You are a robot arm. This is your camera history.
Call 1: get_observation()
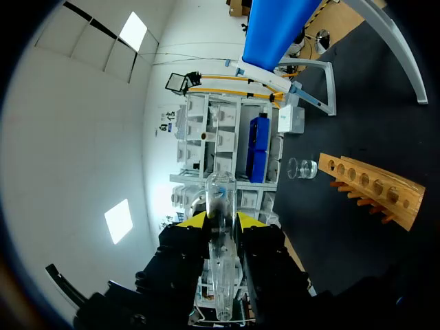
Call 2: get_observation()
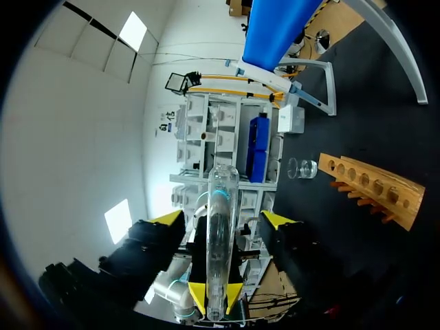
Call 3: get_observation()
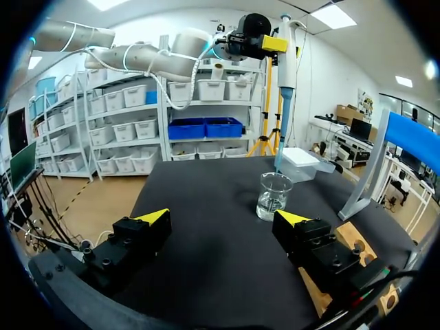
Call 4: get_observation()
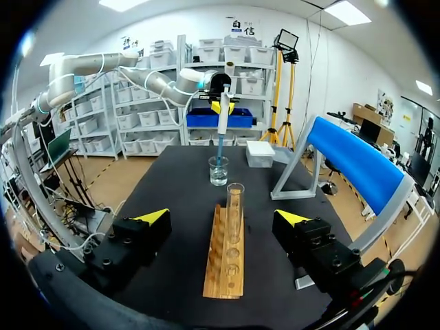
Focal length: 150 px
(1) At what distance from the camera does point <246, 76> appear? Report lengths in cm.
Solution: 151.7
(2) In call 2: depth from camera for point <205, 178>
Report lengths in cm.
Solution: 192.8
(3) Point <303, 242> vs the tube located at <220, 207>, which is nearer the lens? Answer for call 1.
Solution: tube located at <220, 207>
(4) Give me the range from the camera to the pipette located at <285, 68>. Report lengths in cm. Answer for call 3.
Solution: 17.1
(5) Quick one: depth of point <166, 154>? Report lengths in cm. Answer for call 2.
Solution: 244.9
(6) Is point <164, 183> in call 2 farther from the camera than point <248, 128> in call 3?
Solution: Yes.
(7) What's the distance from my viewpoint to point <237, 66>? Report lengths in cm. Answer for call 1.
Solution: 25.1
